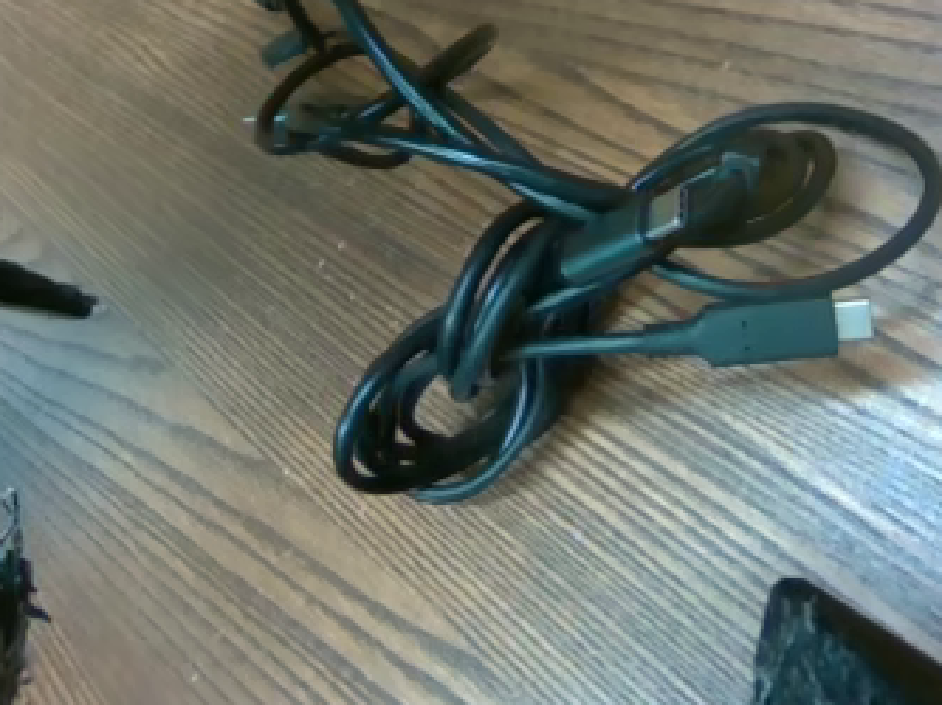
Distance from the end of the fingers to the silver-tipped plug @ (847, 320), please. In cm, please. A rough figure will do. Roughly 15 centimeters
